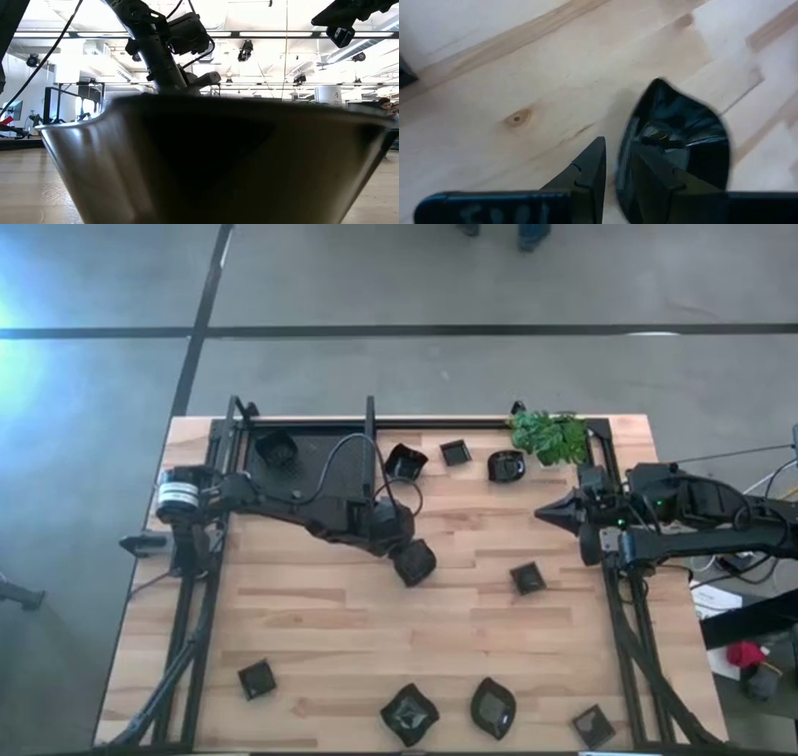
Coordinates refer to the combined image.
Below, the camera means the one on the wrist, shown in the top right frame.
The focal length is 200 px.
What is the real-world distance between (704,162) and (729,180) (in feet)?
0.189

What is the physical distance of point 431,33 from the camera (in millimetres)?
106

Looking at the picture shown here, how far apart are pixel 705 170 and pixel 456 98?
15.7cm

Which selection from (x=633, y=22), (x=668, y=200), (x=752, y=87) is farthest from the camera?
(x=752, y=87)

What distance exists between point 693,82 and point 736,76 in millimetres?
47

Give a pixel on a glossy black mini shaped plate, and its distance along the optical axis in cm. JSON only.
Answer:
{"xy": [683, 133], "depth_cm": 12.9}

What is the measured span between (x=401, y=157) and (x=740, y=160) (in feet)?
0.769

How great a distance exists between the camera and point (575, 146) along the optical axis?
12.9cm

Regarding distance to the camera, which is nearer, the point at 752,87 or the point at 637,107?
the point at 637,107

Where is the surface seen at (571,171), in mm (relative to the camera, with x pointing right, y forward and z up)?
(-10, 70, -20)

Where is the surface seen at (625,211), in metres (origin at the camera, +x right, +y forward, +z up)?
(0.017, 0.135, -0.066)

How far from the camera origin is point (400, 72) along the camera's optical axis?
0.314 ft

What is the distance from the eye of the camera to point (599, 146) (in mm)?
95

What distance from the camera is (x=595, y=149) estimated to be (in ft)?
0.298

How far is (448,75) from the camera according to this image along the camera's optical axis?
10.8 cm

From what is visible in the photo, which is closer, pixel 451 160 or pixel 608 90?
pixel 451 160

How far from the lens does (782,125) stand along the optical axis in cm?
19.1

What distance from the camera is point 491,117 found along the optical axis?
0.114 meters
